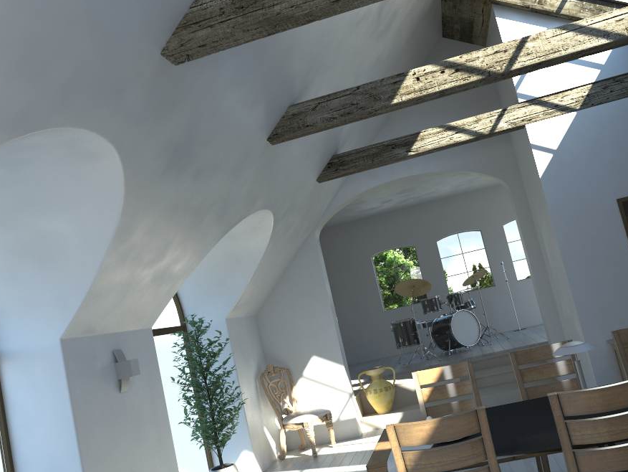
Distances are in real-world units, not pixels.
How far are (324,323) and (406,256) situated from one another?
5433 mm

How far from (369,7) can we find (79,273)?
3.29 meters

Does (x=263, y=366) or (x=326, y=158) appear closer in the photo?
(x=326, y=158)

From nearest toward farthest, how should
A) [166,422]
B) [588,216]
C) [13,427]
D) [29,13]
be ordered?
[29,13], [13,427], [166,422], [588,216]

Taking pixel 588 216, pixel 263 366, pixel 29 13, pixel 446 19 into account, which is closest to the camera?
pixel 29 13

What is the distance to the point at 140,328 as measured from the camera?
5.37 metres

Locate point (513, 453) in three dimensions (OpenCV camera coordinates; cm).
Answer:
(102, 111, 322)

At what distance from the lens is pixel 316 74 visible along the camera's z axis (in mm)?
5376

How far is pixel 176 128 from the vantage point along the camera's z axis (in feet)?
13.0

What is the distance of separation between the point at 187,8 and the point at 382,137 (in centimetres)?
527

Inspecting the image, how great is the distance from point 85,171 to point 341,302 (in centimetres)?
1018

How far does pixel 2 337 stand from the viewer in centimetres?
437

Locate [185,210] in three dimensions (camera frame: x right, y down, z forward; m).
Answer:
(-0.96, -0.19, 4.75)

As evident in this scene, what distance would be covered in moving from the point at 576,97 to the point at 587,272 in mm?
1850

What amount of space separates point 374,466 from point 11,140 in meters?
2.42

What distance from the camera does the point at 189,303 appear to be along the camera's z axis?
747 centimetres

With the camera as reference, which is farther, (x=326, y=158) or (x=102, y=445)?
(x=326, y=158)

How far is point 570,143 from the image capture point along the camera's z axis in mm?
6655

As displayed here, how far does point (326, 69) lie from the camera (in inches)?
217

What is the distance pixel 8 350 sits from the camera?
171 inches

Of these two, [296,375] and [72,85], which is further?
[296,375]

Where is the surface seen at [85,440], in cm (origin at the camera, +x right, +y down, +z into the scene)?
(-153, 137, 427)

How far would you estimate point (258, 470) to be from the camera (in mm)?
7194
